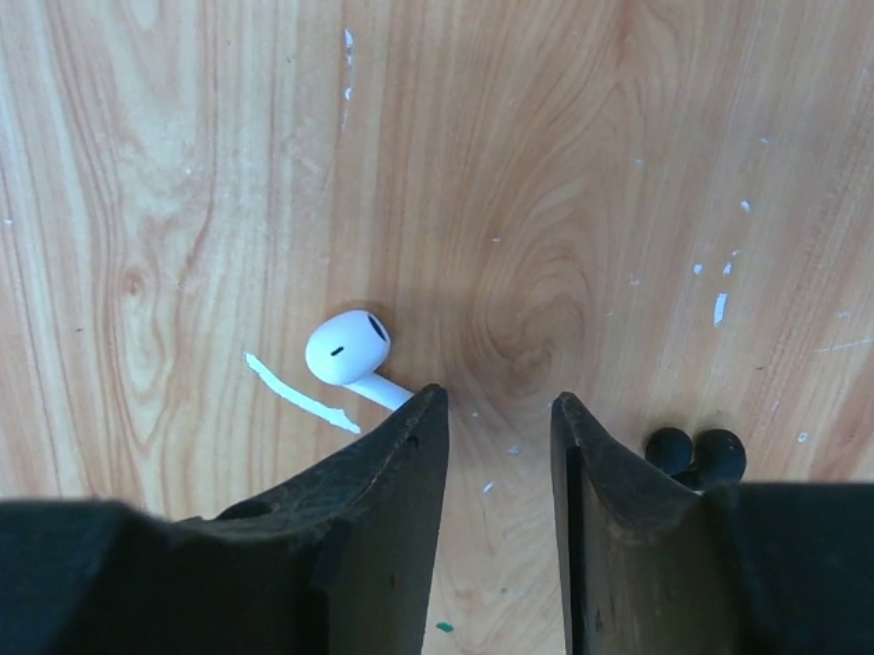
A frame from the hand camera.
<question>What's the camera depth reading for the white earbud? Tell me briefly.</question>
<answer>The distance from the camera to the white earbud is 13.6 centimeters.</answer>
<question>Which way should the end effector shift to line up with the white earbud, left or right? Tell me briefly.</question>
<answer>For alignment with the white earbud, the direction of travel is left.</answer>
